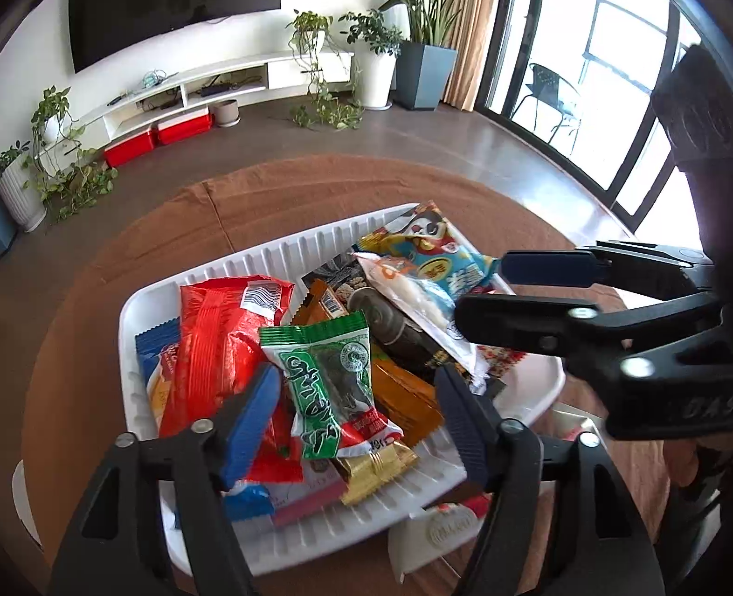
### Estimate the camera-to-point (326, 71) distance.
1.34 meters.

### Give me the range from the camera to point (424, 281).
0.18 meters.

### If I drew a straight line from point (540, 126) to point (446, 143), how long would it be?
1.12 meters.

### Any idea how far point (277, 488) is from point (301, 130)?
1.67 meters.

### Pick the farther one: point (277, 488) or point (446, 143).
Point (446, 143).

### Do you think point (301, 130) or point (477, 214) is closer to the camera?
Point (477, 214).

